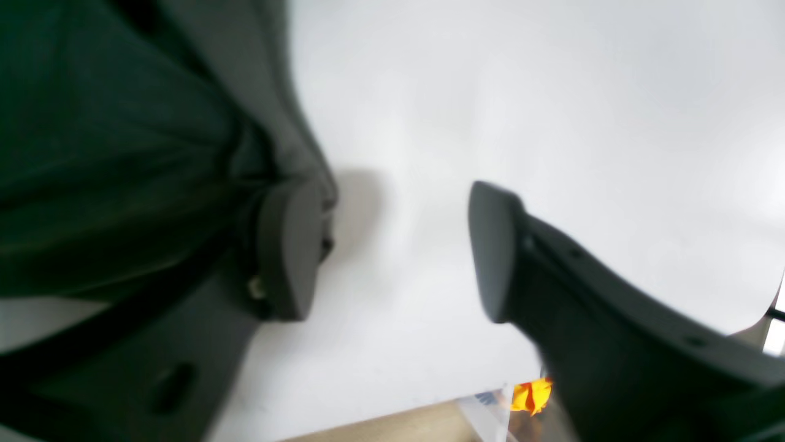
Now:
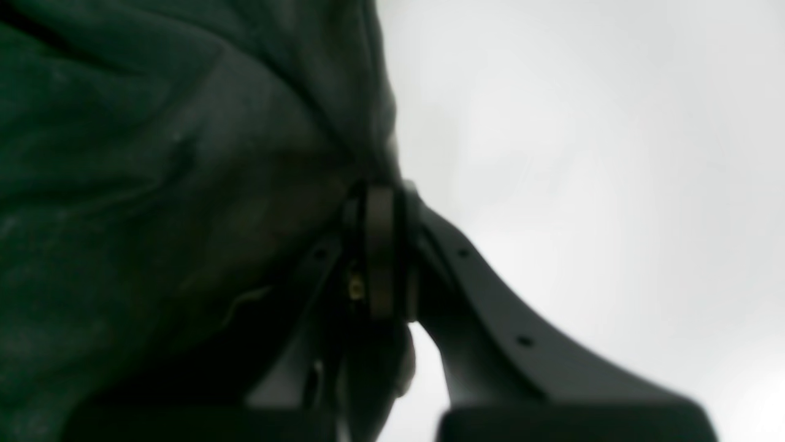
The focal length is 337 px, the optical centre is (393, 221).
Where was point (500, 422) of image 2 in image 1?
on the gripper
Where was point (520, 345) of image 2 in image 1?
on the gripper
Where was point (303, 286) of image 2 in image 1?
on the gripper
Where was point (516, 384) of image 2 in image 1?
on the gripper
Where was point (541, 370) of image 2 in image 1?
on the gripper
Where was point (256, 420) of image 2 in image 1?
on the gripper
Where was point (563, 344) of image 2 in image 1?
on the gripper
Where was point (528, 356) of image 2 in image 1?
on the gripper
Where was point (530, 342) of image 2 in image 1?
on the gripper
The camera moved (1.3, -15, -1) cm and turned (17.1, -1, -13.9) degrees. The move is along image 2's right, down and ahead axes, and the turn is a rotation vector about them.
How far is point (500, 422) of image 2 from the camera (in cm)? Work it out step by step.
Same point in image 1: it moves with the camera, so can't triangulate
Depth ≈ 3.9 cm
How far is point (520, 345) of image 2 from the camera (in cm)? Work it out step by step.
Same point in image 1: it moves with the camera, so can't triangulate
Depth ≈ 5.7 cm
